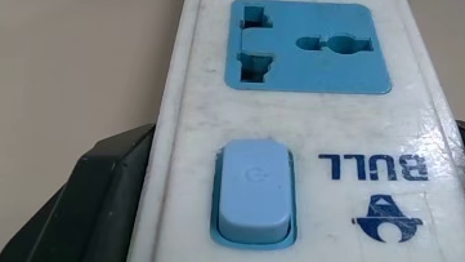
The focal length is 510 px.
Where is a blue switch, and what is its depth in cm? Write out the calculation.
Position in the image: (254, 207)
Edge pixels: (214, 194), (293, 194)
Apparent size = 293 - 214 = 79 px
Real size ~ 1.2 cm
Distance from the camera = focal length * real size / apparent size = 510 * 1.2 / 79 = 7.7 cm
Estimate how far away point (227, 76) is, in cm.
9.8
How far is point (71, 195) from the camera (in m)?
0.070
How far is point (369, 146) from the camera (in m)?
0.086
